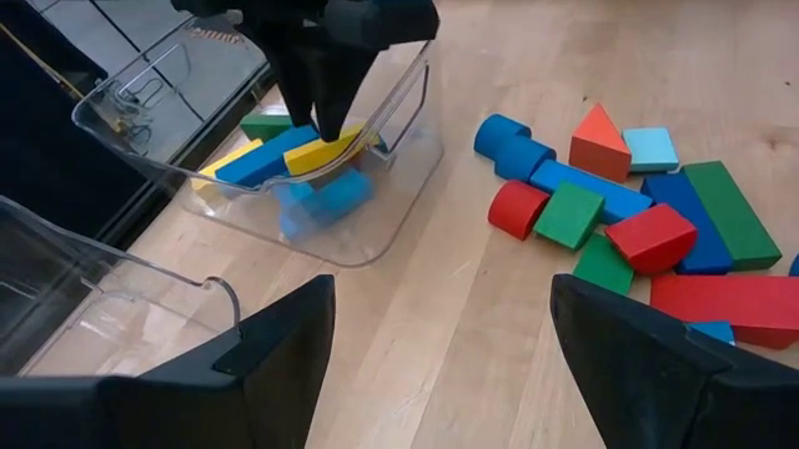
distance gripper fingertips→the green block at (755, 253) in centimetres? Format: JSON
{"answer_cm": 21.5}
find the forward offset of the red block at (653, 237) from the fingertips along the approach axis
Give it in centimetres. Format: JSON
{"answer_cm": 11.5}
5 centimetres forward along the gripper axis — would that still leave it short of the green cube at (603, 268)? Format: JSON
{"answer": true}
